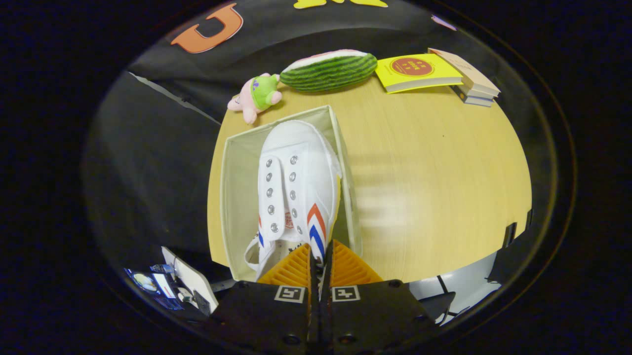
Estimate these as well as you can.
lens-to-round pale wooden desk @ (434, 167) distance - 29.3 cm
camera depth of pixel (423, 158) - 30.7 cm
more distant: the striped green watermelon plush @ (328, 71) or the small pink-and-green soft toy @ (256, 96) - the small pink-and-green soft toy
pixel (341, 92) depth value - 42.8 cm
pixel (217, 253)/pixel (428, 264) closer to camera - pixel (428, 264)
